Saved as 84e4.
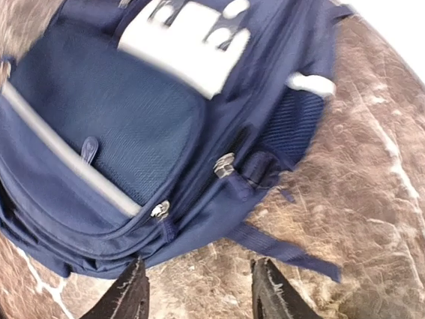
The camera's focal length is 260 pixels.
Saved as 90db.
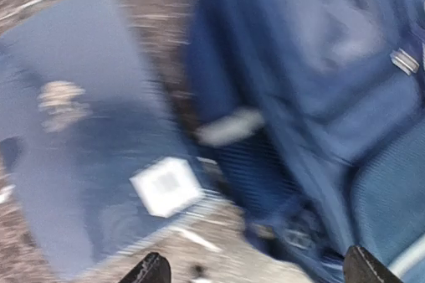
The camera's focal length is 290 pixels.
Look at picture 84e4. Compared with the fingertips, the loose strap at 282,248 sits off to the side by 88 mm to the right.
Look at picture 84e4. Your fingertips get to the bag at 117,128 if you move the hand 66 mm to the left, 14 mm up and 117 mm forward.
